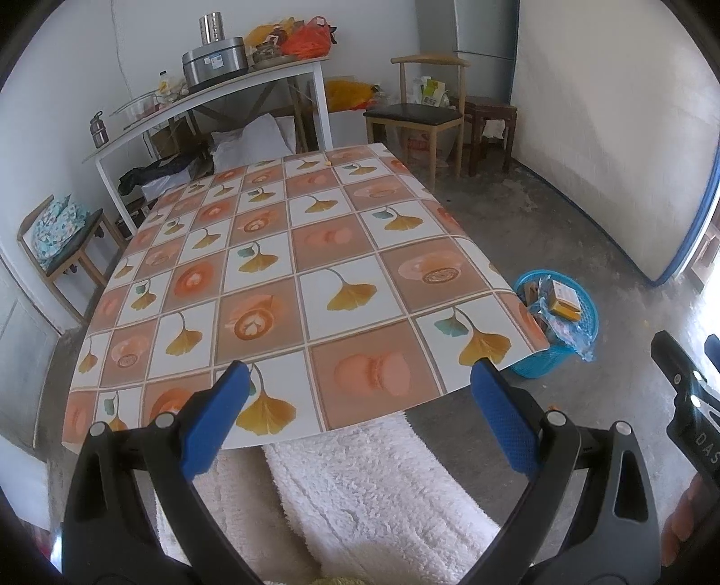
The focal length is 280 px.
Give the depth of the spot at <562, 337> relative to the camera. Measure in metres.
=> 0.424 m
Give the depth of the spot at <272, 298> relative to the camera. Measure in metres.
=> 0.290 m
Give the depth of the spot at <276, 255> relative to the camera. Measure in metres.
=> 0.343 m
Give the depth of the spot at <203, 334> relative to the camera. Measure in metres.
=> 0.264 m
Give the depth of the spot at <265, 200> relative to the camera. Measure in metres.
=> 0.462 m
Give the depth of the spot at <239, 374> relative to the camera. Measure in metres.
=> 0.099 m
